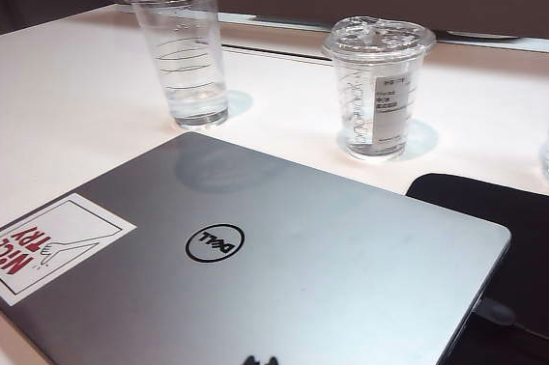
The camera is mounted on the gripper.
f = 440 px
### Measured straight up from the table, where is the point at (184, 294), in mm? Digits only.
21

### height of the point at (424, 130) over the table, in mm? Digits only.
0

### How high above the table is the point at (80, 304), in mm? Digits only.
20

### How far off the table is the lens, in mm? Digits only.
213

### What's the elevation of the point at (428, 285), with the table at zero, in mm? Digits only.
25

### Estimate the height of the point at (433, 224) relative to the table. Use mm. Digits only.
26

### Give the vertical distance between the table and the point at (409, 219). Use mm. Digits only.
26

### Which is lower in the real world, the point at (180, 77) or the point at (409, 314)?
point at (409, 314)

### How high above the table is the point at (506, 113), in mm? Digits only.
0

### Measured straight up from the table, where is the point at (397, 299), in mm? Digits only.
24

